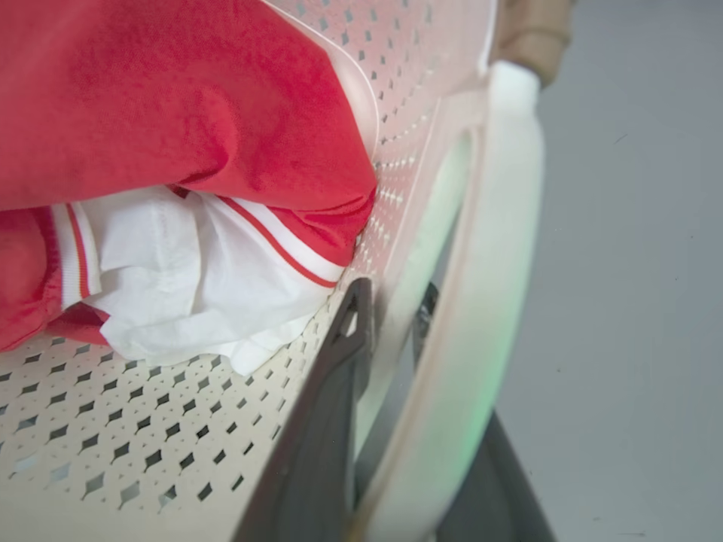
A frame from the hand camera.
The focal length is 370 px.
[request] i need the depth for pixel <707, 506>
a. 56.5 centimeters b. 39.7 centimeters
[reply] b
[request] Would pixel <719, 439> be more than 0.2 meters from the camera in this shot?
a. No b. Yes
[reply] b
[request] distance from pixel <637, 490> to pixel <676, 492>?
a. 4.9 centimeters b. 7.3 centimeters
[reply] a
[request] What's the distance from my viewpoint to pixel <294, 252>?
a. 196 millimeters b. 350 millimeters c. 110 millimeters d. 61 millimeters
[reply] a
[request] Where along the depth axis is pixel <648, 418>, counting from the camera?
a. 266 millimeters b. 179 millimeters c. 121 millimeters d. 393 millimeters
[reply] d
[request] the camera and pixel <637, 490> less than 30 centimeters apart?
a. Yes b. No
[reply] b
